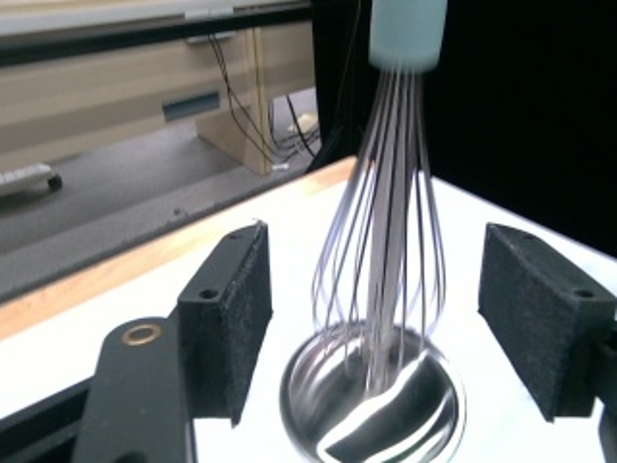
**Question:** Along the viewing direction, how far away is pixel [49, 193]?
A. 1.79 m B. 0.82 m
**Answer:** A. 1.79 m

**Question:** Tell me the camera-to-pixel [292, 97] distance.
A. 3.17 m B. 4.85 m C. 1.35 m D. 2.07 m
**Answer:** D. 2.07 m

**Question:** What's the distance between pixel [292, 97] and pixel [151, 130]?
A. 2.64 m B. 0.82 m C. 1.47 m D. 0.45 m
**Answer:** B. 0.82 m

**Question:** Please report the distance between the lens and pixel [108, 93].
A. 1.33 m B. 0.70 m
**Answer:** A. 1.33 m

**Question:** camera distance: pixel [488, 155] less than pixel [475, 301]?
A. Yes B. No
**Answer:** B. No

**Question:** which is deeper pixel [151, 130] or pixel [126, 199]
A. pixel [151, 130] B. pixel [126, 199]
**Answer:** B. pixel [126, 199]

